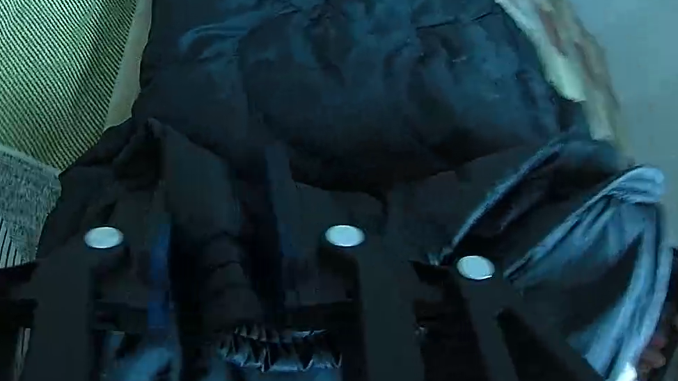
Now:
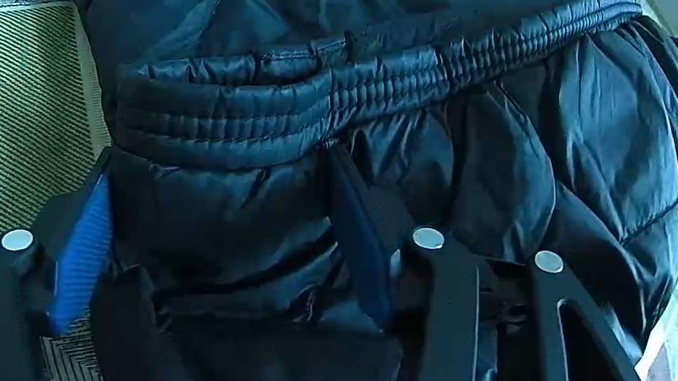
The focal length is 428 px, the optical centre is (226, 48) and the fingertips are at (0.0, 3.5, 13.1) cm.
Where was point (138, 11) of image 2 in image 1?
out of view
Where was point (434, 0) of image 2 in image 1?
[442, 101]
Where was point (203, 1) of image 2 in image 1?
[258, 11]
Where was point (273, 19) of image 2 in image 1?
[307, 53]
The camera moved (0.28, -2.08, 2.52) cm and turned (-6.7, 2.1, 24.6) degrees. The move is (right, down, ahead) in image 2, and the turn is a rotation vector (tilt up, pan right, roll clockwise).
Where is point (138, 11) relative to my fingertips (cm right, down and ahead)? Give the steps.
Same point in image 1: out of view, so can't triangulate
Depth ≈ 14.2 cm
Right of the camera = (x - centre x) · depth / focal length = (138 - 226) · 14.2 / 428 = -2.9 cm
Down from the camera = (y - centre y) · depth / focal length = (11 - 48) · 14.2 / 428 = -1.2 cm
From the fingertips = (right, down, depth) - fingertips = (-2.9, -1.2, 14.2) - (0.0, 3.5, 13.1) = (-2.9, -4.7, 1.1) cm
Would the fingertips close on that exact spot? no
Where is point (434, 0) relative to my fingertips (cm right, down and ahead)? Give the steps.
Same point in image 1: (442, 101)
Lens distortion: large, but it has little effect on this depth
With the camera's turn undone = (442, 101) rotated by (6.7, -2.1, -24.6) degrees = (416, -38)
Disparity in y = -38 - 0 = -38 px
Pixels from centre = -38 - 48 = -86 px
Depth = (focal length · move down - pixels from centre · move ahead) / disparity = (428 · (-2.08) - (-86) · 2.52) / (-38) = (-890.24 - (-216.72)) / (-38) = -673.52 / (-38) = 17.7 cm
Right of the camera ≈ 9.4 cm
Down from the camera ≈ -2.2 cm
From the fingertips = (right, down, depth) - fingertips = (9.4, -2.2, 17.7) - (0.0, 3.5, 13.1) = (9.4, -5.7, 4.6) cm
Would the fingertips close on that exact spot? no
